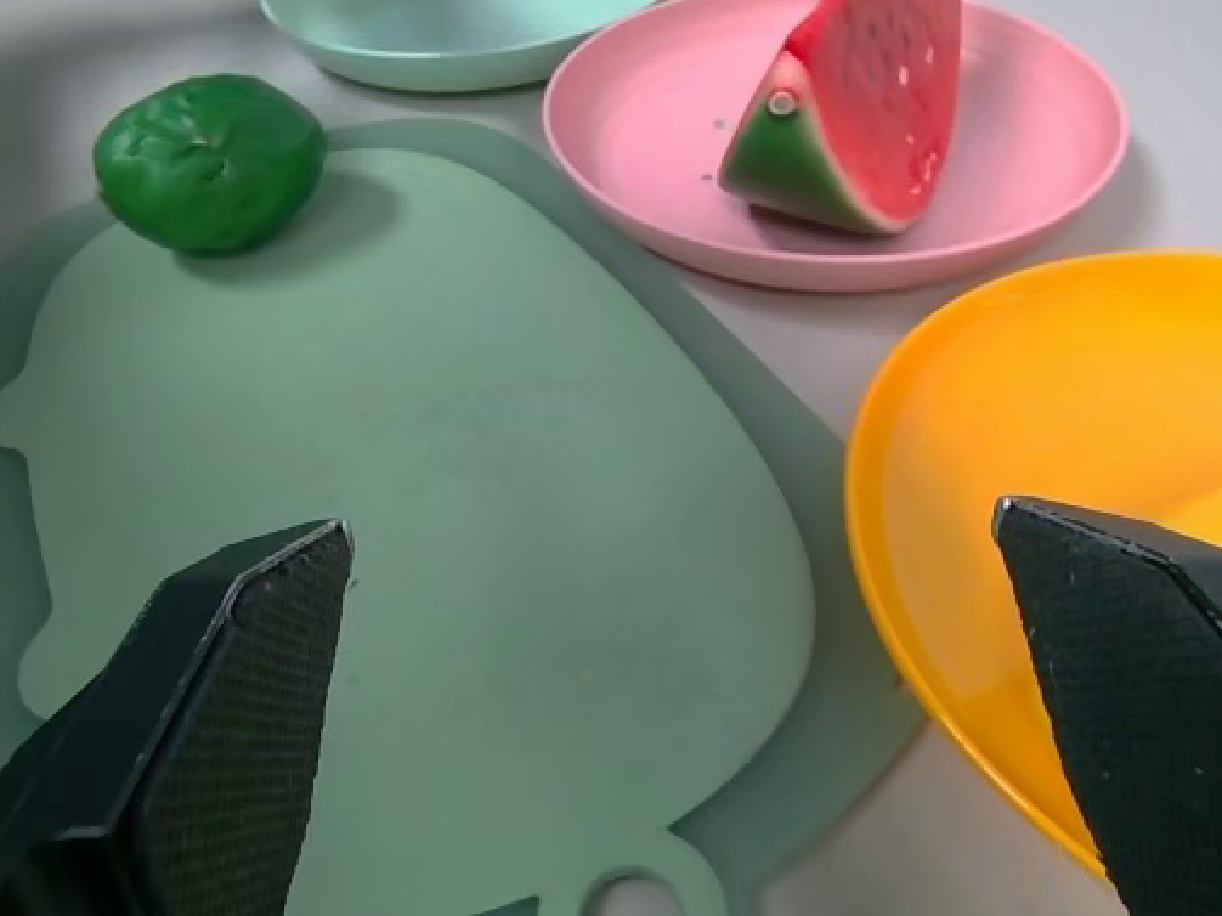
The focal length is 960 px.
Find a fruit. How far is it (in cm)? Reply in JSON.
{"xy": [210, 164], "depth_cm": 28.5}
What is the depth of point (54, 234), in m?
0.335
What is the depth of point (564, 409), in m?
0.263
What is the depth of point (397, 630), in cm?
22.0
